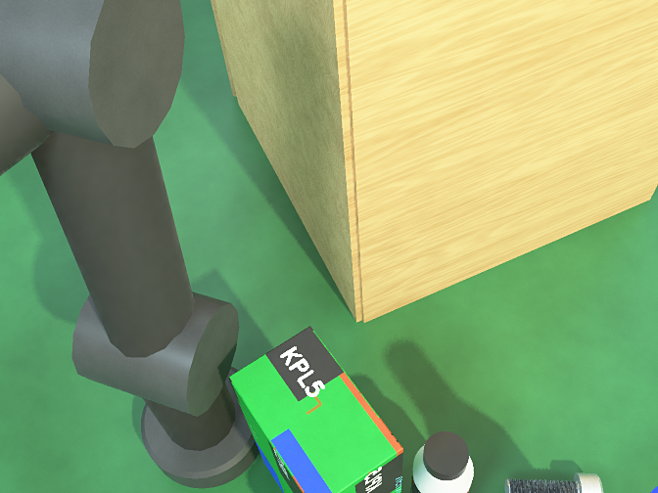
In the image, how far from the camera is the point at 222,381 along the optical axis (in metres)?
0.526

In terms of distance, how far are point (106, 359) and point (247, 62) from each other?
339mm

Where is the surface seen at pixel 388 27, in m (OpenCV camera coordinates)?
(0.033, -0.122, 0.427)

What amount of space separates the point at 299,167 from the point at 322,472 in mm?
301

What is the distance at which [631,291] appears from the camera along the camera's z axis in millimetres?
700

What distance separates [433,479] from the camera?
0.524 metres

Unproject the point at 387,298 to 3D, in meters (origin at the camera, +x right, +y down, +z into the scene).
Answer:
(0.052, 0.047, 0.681)

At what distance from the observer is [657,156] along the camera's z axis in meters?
0.689

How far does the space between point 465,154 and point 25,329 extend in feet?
1.459

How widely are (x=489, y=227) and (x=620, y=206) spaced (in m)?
0.162

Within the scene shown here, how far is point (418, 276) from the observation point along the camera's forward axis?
0.673 m

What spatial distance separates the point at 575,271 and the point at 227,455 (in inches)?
14.05

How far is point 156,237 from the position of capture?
40.4 cm

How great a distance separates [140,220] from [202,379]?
0.461 ft

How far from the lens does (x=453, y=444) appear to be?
517 mm

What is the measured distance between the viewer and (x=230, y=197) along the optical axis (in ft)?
2.590

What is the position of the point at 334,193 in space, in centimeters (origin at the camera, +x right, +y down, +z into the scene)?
(0.4, -4.0, 57.6)

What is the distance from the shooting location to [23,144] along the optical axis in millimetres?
322
